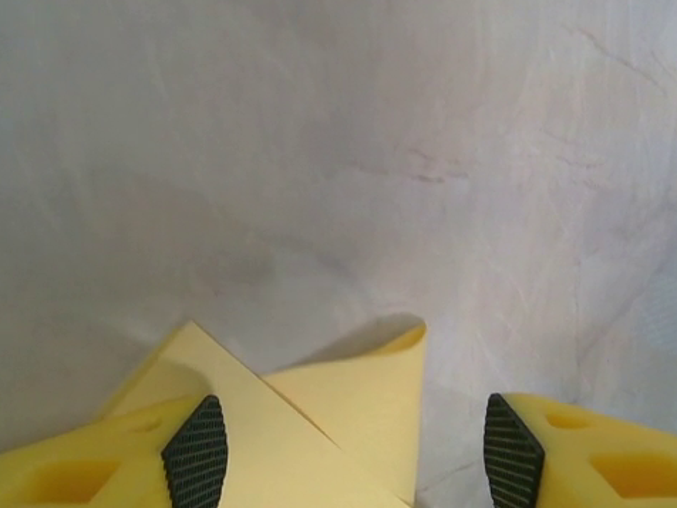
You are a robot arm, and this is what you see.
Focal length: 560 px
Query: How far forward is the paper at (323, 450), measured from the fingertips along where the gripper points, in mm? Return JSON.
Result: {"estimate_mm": 14}
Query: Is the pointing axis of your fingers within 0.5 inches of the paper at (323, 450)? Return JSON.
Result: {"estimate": false}
